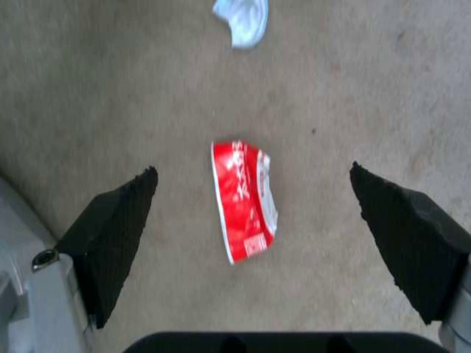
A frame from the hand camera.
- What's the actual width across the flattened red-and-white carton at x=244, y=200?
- ~10.0 centimetres
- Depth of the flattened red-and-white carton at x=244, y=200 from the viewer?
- ~42.9 centimetres
